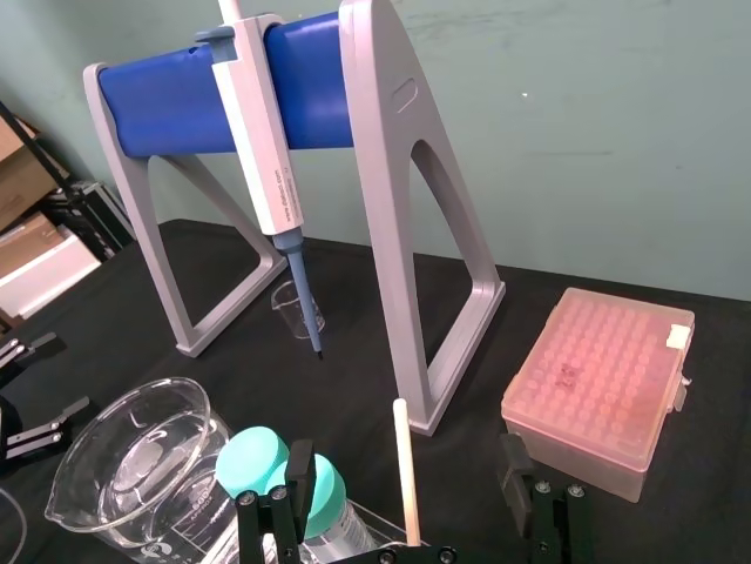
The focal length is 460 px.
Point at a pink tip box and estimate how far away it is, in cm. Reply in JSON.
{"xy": [595, 388], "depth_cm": 27.9}
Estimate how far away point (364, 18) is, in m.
0.22
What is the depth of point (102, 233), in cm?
107.7
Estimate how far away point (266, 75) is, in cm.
26.3
